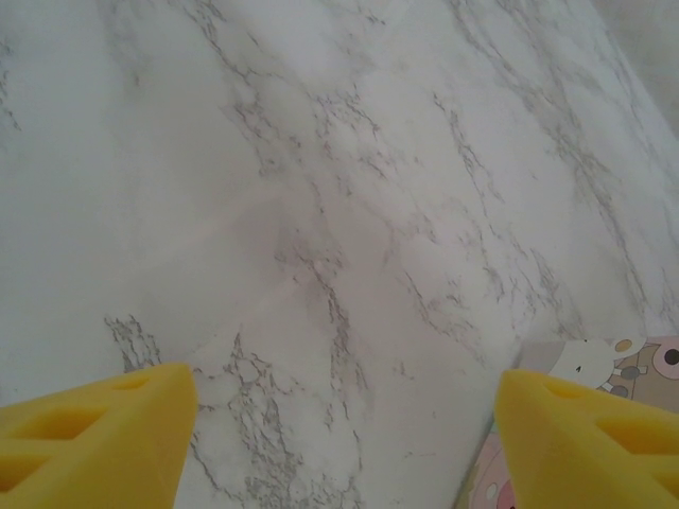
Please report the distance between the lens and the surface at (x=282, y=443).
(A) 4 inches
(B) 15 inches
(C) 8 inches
(C) 8 inches
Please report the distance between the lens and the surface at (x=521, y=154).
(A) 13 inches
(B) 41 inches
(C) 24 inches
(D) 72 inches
(A) 13 inches
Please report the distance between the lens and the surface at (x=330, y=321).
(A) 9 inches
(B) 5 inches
(A) 9 inches
